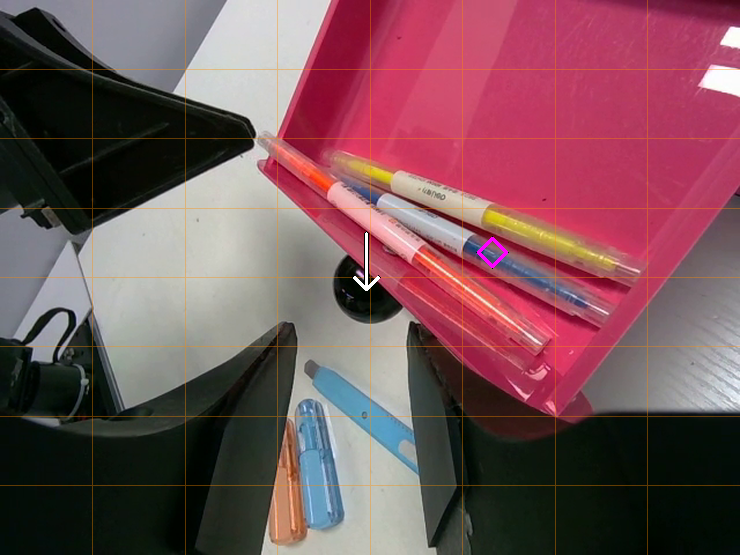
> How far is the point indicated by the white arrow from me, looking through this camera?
16.8 cm
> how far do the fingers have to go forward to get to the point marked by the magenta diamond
2.3 cm
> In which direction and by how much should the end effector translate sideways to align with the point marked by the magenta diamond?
4.7 cm to the right
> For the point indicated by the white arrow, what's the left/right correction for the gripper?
0.5 cm to the right
